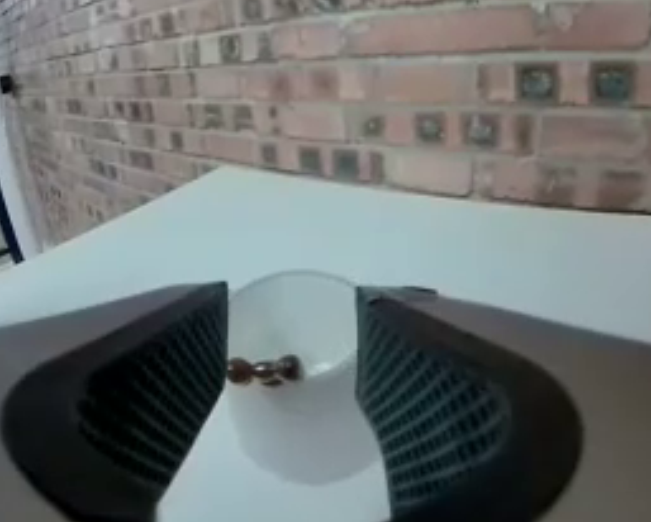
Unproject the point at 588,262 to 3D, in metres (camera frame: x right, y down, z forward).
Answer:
(0.253, 0.018, 0.352)

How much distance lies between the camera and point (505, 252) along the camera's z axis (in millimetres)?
391

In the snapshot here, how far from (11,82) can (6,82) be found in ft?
0.174

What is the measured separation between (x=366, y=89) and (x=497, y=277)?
288 millimetres

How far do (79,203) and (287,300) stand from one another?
1.362 meters

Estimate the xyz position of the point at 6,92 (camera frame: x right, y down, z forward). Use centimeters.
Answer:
(-152.6, -66.0, 133.5)

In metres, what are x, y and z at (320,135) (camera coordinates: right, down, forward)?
(-0.006, -0.184, 0.553)

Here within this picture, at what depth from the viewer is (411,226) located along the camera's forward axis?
1.503 feet

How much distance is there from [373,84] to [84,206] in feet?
3.971

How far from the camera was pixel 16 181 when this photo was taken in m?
1.295

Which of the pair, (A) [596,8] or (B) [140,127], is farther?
(B) [140,127]

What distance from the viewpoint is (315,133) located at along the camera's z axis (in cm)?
55.5

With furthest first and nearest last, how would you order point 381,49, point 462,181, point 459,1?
1. point 462,181
2. point 381,49
3. point 459,1

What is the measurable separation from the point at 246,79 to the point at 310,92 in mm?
128

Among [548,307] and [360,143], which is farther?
[360,143]

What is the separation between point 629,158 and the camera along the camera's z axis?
1.211 feet

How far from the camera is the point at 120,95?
31.37 inches

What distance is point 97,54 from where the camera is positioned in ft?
2.556

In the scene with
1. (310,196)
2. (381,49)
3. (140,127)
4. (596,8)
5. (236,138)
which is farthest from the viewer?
(140,127)

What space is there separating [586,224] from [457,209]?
152mm

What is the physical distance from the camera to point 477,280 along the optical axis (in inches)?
14.30

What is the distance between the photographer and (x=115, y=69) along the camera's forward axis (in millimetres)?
760

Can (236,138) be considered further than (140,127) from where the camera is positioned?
No
